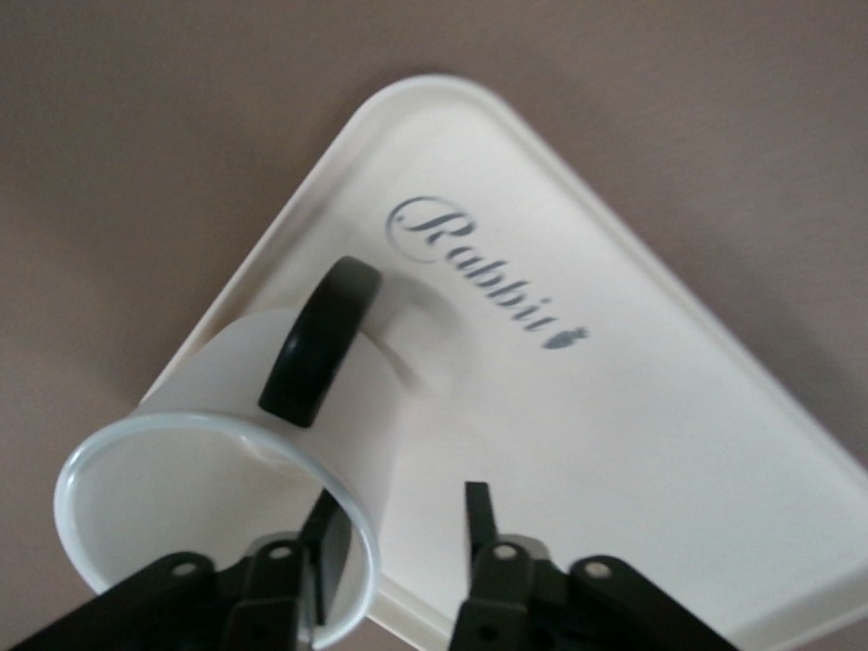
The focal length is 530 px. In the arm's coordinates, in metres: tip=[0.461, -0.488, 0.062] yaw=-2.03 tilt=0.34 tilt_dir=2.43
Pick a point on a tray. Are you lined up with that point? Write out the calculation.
Tray: at (571, 379)
Spot straight below the gripper: (426, 415)
Gap right in the image ~ 0.058 m
Gap up in the image ~ 0.020 m
Image right, in the arm's axes = (cos(yaw), sin(yaw)) = (cos(-2.03), sin(-2.03)) = (-0.443, -0.896)
Image up, in the arm's axes = (-sin(yaw), cos(yaw)) = (0.896, -0.443)
Move = gap right * image right + gap up * image up = 0.058 * (-0.443, -0.896) + 0.020 * (0.896, -0.443) = (-0.008, -0.061) m
Goal = tip + move = (0.461, -0.488) + (-0.008, -0.061) = (0.453, -0.549) m
Distance to move = sqrt((-0.008)**2 + (-0.061)**2) = 0.062 m
Lined up (within 0.02 m)? 0.062 >= 0.02, so no
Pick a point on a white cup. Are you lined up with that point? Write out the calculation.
White cup: at (204, 474)
Spot straight below the gripper: (426, 415)
Gap right in the image ~ -0.077 m
Gap up in the image ~ 0.001 m
Image right, in the arm's axes = (cos(yaw), sin(yaw)) = (cos(-2.03), sin(-2.03)) = (-0.443, -0.896)
Image up, in the arm's axes = (-sin(yaw), cos(yaw)) = (0.896, -0.443)
Move = gap right * image right + gap up * image up = -0.077 * (-0.443, -0.896) + 0.001 * (0.896, -0.443) = (0.035, 0.069) m
Goal = tip + move = (0.461, -0.488) + (0.035, 0.069) = (0.496, -0.419) m
Distance to move = sqrt(0.035**2 + 0.069**2) = 0.077 m
Lined up (within 0.02 m)? 0.077 >= 0.02, so no
